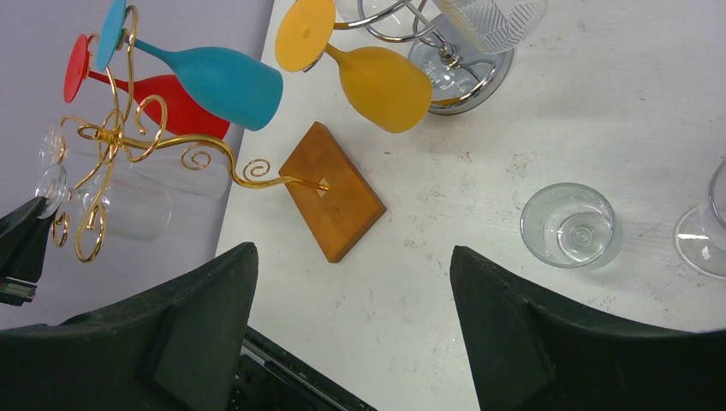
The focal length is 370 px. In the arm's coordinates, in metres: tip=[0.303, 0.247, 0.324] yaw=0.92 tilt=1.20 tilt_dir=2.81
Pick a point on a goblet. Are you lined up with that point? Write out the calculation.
Goblet: pixel (709, 259)
Spot straight below the gripper: (545, 272)
Error right in the image ~ 0.131 m
Error up in the image ~ 0.008 m
Image right, in the arm's axes = (cos(yaw), sin(yaw)) = (cos(0.92), sin(0.92)) = (0.606, 0.796)
Image up, in the arm's axes = (-sin(yaw), cos(yaw)) = (-0.796, 0.606)
Move = error right * image right + error up * image up = 0.131 * (0.606, 0.796) + 0.008 * (-0.796, 0.606) = (0.073, 0.109) m
New position = tip + move = (0.303, 0.247) + (0.073, 0.109) = (0.376, 0.356) m
Length of the move = sqrt(0.073**2 + 0.109**2) = 0.131 m
Lined up (within 0.02 m)? 0.131 >= 0.02, so no
